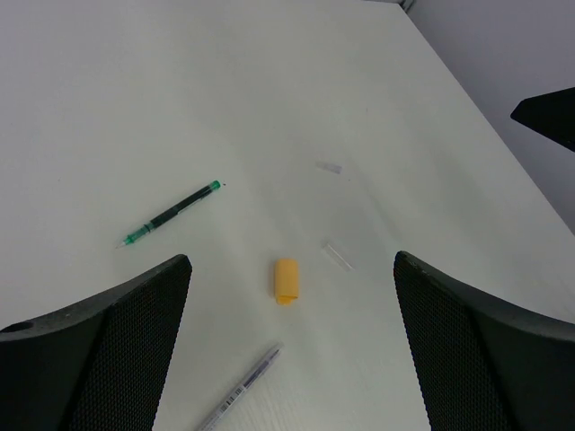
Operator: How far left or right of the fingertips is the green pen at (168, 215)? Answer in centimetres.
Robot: left by 12.2 cm
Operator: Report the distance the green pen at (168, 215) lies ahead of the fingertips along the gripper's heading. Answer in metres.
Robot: 0.145 m
